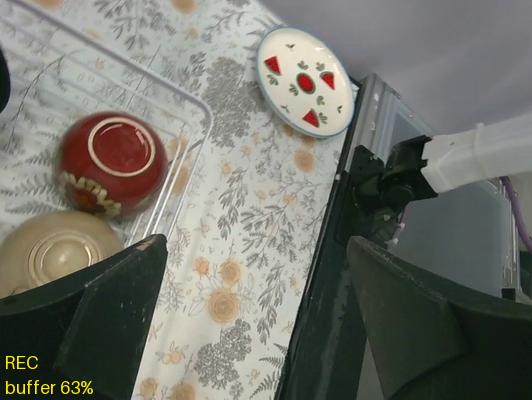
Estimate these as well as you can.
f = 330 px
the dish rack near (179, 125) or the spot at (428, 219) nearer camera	the dish rack near (179, 125)
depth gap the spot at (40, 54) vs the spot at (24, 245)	113 mm
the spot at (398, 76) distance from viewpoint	669 mm
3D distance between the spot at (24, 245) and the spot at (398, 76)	694 mm
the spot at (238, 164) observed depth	465 mm
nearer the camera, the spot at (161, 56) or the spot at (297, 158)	the spot at (161, 56)
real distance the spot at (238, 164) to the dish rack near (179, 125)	97 mm
